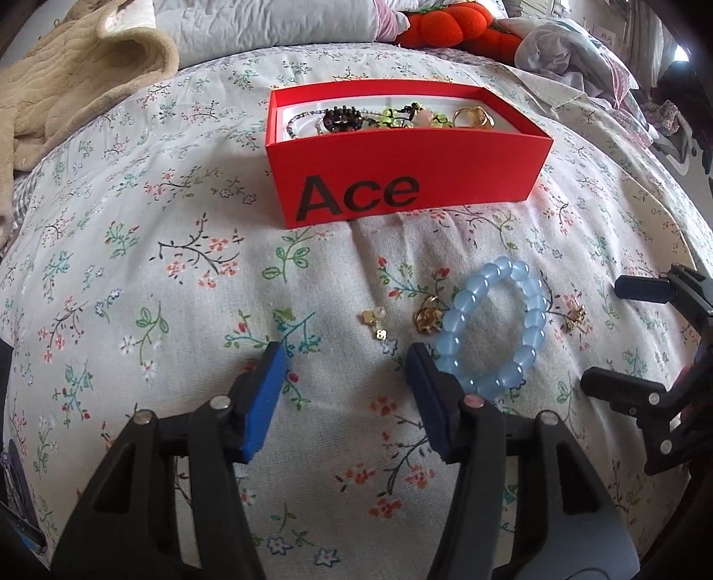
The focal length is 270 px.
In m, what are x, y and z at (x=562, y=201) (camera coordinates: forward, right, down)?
(0.178, 0.193, -0.070)

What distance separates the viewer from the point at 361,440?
0.309 ft

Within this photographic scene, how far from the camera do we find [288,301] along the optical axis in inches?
5.11

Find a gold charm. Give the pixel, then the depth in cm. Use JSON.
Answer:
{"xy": [429, 316], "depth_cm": 12.7}

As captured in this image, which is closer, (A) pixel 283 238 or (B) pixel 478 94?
(A) pixel 283 238

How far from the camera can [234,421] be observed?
0.219 ft

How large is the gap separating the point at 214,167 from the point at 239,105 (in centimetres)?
19.0

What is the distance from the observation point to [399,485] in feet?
0.27

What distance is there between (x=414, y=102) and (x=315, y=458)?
0.753 ft

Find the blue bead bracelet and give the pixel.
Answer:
(495, 326)

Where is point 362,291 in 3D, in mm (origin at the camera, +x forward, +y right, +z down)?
(135, 9, 5)

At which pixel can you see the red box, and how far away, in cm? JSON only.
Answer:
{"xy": [401, 179], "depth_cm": 14.2}

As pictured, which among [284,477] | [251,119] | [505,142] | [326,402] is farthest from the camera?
[251,119]

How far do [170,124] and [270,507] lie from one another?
43.9 centimetres

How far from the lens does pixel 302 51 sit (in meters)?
0.36

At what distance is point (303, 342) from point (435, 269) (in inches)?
3.02

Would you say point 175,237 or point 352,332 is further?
point 175,237

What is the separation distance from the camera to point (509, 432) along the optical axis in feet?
0.20

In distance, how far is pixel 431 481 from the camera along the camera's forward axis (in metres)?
0.08

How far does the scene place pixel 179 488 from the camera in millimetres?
74
